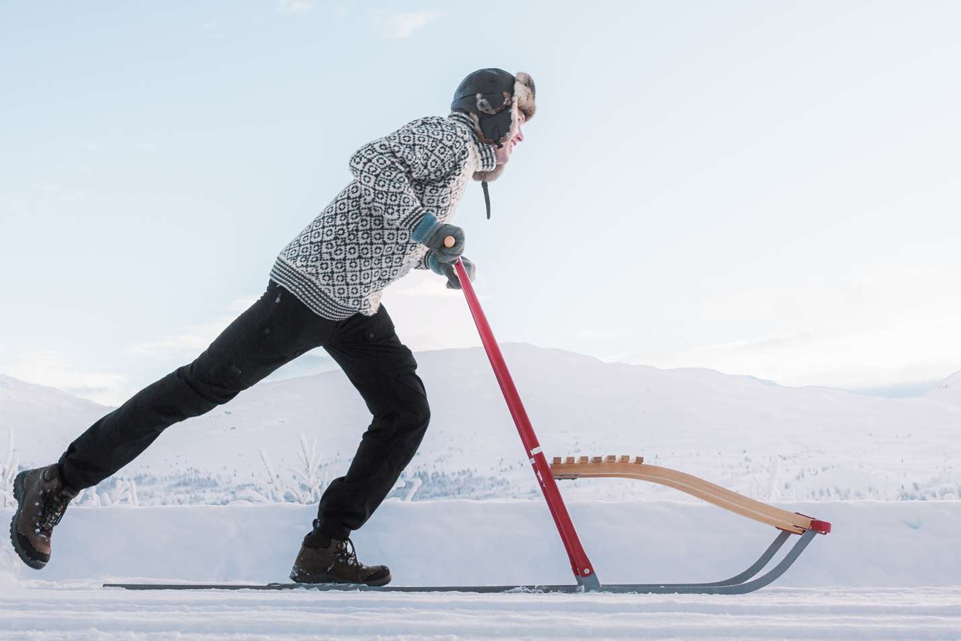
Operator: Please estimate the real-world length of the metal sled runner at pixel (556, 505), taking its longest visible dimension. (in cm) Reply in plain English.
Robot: The overall length of the metal sled runner at pixel (556, 505) works out to 195.3 centimetres.
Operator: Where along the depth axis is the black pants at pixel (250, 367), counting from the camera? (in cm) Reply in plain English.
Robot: The black pants at pixel (250, 367) appears at a camera distance of 332.1 centimetres.
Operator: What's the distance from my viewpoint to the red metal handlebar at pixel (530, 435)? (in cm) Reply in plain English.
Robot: The z-distance from the camera to the red metal handlebar at pixel (530, 435) is 341.9 centimetres.
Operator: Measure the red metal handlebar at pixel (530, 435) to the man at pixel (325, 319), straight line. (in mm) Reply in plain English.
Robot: Taking depth into account, the red metal handlebar at pixel (530, 435) and the man at pixel (325, 319) are 661 millimetres apart.
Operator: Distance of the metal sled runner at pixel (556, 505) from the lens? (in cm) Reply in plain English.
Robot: In camera coordinates, the metal sled runner at pixel (556, 505) has a depth of 335.7 centimetres.
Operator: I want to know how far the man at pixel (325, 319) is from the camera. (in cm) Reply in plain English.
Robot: The distance from the camera to the man at pixel (325, 319) is 339.8 centimetres.
